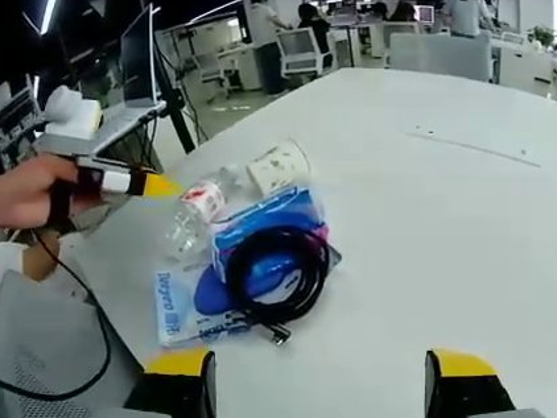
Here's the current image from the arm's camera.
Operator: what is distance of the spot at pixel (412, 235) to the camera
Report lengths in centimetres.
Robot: The spot at pixel (412, 235) sits about 30 cm away.
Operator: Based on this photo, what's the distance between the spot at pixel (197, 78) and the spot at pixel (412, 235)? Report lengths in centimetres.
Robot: It comes to 488 cm.
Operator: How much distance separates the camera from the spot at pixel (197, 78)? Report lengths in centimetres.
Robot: Around 430 cm.
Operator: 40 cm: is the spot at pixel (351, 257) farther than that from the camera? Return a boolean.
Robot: False
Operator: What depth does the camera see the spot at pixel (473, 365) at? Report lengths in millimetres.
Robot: 70 mm, roughly.
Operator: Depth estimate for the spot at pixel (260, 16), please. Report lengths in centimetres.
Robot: Looks like 308 cm.
